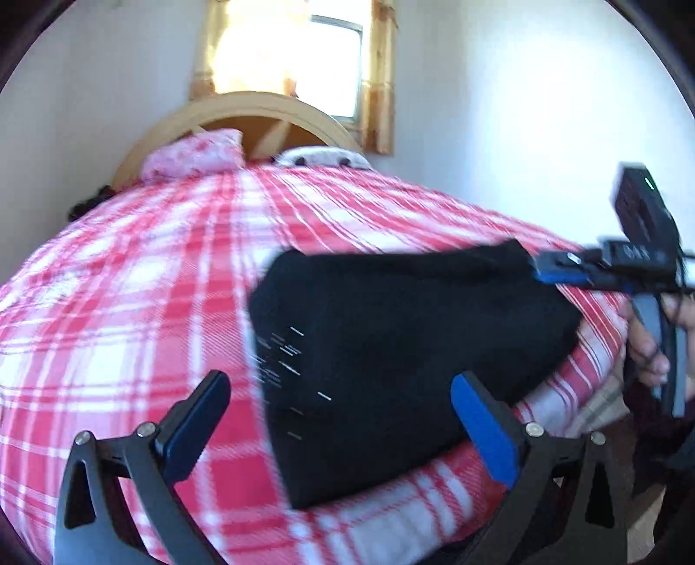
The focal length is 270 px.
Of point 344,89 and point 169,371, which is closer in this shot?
point 169,371

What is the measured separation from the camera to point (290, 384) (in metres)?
0.15

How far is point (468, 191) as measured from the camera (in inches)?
71.33

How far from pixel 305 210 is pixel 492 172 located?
5.701 feet

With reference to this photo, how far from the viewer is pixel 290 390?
14.7cm

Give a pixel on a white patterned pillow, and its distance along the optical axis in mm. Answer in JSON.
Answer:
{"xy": [322, 156], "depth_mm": 1412}

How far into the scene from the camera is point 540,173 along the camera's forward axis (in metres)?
1.21

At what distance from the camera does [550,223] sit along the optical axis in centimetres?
124.0

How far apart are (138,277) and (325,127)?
181.4 centimetres

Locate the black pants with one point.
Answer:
(404, 347)

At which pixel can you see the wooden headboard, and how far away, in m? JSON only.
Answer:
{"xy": [256, 109], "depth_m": 1.377}

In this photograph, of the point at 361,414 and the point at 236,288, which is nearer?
the point at 361,414

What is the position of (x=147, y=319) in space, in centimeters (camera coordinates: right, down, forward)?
(-17.9, 2.1, 20.0)

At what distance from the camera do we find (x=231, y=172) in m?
1.10

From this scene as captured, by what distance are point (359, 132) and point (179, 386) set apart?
82.90 inches

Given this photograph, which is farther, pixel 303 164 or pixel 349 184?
pixel 303 164

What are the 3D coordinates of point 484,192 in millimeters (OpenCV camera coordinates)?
(1087, -778, 1668)

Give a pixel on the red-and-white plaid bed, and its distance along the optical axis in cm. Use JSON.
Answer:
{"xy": [130, 304], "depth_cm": 21.5}

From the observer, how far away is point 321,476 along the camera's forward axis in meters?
0.11

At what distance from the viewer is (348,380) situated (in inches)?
6.01

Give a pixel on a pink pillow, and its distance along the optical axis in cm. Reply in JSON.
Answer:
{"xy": [195, 154], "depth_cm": 102.5}

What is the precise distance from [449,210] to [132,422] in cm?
80.9
